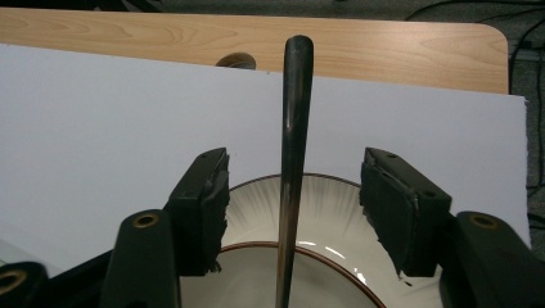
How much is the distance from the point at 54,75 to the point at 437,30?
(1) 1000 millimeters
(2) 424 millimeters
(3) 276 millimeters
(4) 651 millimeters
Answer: 2
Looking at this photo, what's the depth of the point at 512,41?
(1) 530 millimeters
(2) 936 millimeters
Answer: 2
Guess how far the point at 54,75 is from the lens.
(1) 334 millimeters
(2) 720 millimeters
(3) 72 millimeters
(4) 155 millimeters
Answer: 1
